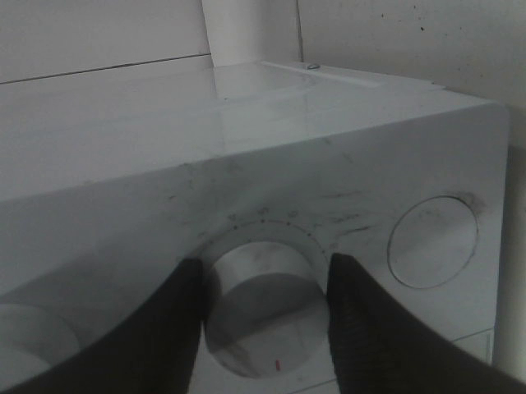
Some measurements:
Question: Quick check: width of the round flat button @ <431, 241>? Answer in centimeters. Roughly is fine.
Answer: 4 centimeters

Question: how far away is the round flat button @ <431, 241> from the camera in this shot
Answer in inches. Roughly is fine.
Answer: 6 inches

